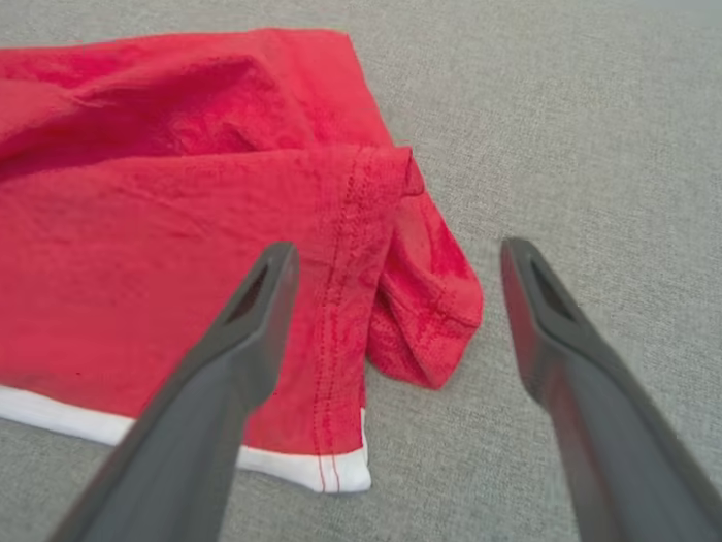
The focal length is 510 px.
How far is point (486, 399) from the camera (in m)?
0.200
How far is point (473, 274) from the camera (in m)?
0.211
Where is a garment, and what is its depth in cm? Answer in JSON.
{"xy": [80, 204], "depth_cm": 19.4}
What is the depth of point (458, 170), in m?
0.261
